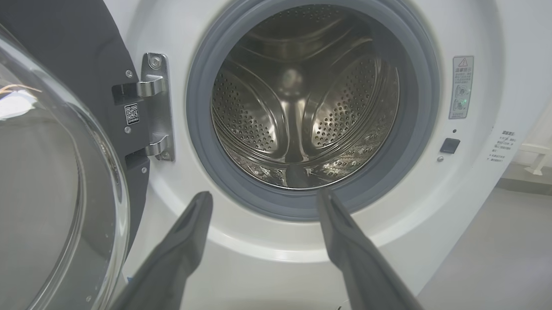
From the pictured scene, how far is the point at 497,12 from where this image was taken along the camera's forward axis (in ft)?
0.795

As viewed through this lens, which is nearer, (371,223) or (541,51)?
(541,51)

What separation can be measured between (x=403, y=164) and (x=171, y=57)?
0.327m

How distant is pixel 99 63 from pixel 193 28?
10.1 centimetres

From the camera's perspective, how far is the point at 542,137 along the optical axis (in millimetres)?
1099

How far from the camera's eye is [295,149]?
0.661 m

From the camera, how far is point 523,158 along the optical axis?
1.180 meters

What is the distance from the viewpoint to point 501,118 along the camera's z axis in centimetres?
30.1

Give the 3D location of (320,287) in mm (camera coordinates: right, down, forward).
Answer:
(80, 245, 456)

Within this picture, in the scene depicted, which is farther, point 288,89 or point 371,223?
point 288,89

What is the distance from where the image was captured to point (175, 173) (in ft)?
1.096

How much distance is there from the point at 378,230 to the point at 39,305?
16.63 inches

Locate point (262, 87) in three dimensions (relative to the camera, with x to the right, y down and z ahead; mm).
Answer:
(-33, -162, 592)

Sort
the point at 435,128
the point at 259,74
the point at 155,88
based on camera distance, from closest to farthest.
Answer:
the point at 155,88, the point at 435,128, the point at 259,74

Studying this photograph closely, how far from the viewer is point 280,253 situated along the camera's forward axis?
1.374 ft

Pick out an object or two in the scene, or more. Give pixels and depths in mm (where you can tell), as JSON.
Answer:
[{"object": "metal hinge", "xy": [155, 106], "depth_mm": 279}, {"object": "clear glass bowl", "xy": [14, 202]}]

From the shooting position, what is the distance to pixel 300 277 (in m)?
0.439

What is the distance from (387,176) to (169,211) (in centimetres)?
31.7
